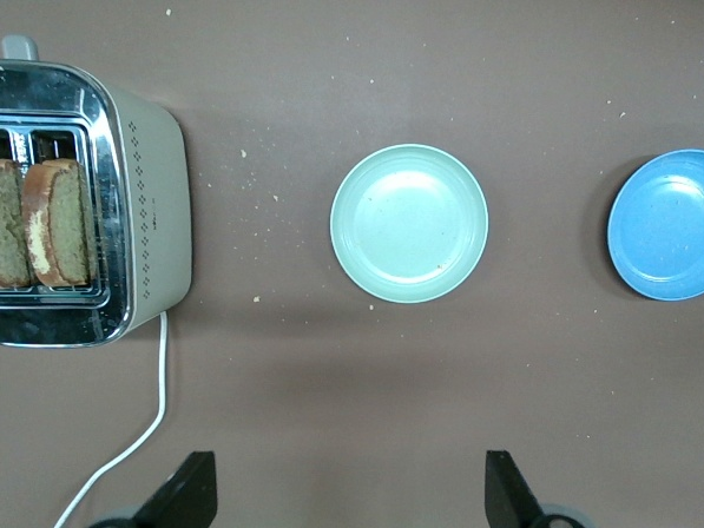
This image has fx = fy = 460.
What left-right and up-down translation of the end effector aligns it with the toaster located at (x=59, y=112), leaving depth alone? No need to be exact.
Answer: 26 centimetres left, 19 centimetres up.
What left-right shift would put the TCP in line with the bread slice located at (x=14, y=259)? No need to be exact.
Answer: 31 centimetres left.
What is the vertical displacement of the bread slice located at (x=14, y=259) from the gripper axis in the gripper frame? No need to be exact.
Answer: 7 centimetres up.
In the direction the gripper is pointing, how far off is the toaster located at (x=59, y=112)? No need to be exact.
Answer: 23 centimetres.
